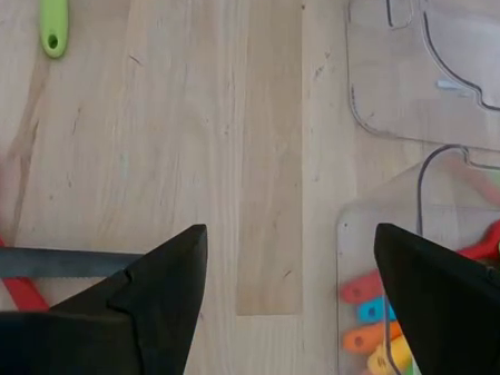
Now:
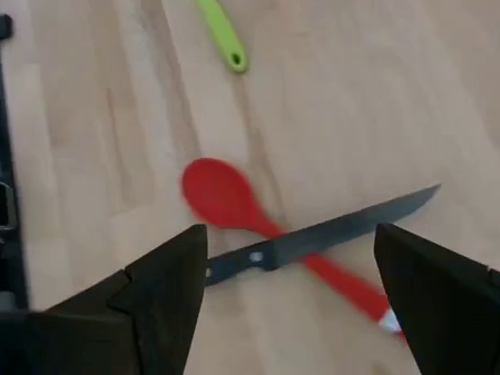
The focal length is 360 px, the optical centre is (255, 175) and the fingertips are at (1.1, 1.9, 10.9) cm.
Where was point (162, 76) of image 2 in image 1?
out of view
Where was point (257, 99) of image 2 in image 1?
[56, 91]
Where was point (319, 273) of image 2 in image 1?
[14, 300]
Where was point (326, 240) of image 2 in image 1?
[45, 270]
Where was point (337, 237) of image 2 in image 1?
[57, 271]
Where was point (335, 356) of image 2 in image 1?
out of view
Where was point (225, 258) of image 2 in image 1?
out of view
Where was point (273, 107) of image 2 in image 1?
[67, 109]
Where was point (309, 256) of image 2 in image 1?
[16, 279]
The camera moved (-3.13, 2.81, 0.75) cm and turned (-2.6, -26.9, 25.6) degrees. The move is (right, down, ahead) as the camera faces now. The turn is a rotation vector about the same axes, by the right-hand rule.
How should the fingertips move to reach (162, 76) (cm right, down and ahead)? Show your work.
Same point in image 1: out of view, so can't triangulate
Depth by eye: about 30.3 cm
Right of the camera = (x - centre x) * depth / focal length = (162 - 255) * 30.3 / 360 = -7.8 cm
Down from the camera = (y - centre y) * depth / focal length = (76 - 175) * 30.3 / 360 = -8.3 cm
Offset = (right, down, depth) - fingertips = (-7.8, -8.3, 30.3) - (1.1, 1.9, 10.9) = (-8.9, -10.2, 19.4) cm
If I closed now, would that point be between the fingertips? no
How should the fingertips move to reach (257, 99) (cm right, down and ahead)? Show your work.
Same point in image 1: (56, 91)
Lens distortion: small, but there's too little parallax to triangulate reliably
Depth by eye: about 27.5 cm
Right of the camera = (x - centre x) * depth / focal length = (257 - 255) * 27.5 / 360 = 0.2 cm
Down from the camera = (y - centre y) * depth / focal length = (99 - 175) * 27.5 / 360 = -5.8 cm
Offset = (right, down, depth) - fingertips = (0.2, -5.8, 27.5) - (1.1, 1.9, 10.9) = (-0.9, -7.7, 16.6) cm
If I closed now, would that point be between the fingertips? no
